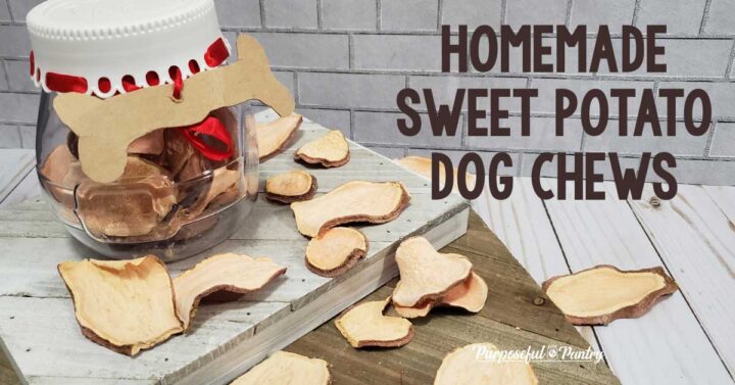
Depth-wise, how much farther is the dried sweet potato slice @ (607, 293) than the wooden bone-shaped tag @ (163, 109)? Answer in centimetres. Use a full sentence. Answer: Measured from the camera, the dried sweet potato slice @ (607, 293) sits behind the wooden bone-shaped tag @ (163, 109) by 13.4 cm.
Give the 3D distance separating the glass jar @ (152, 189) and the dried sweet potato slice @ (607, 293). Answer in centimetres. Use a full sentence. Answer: The dried sweet potato slice @ (607, 293) lies at a distance from the glass jar @ (152, 189) of about 28.5 cm.
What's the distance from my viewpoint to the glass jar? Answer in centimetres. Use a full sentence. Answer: The glass jar lies at roughly 50.9 cm from the camera.
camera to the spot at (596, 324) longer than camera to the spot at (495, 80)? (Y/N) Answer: N.
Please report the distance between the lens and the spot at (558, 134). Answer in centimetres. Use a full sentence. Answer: The spot at (558, 134) sits 81.2 cm from the camera.
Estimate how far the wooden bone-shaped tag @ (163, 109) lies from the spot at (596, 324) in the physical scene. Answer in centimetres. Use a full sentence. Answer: As the crow flies, the spot at (596, 324) to the wooden bone-shaped tag @ (163, 109) is 28.3 cm.
